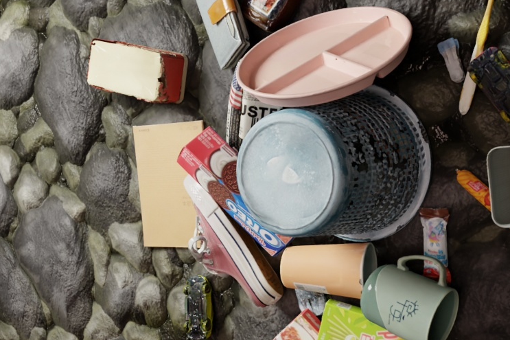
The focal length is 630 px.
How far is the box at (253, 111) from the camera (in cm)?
95.6
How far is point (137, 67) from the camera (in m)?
1.00
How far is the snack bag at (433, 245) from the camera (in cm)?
83.6
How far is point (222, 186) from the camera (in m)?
0.90
